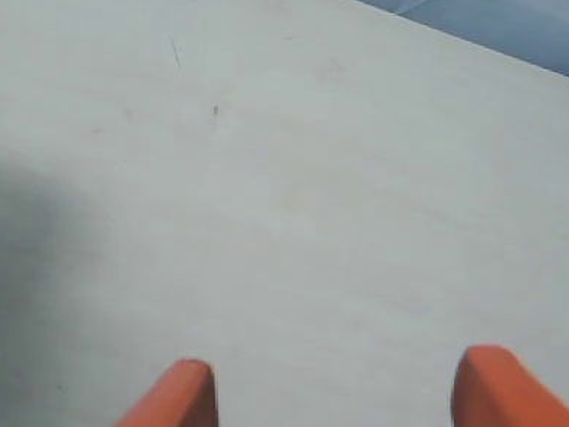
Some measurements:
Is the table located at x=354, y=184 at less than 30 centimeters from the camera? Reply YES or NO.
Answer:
NO
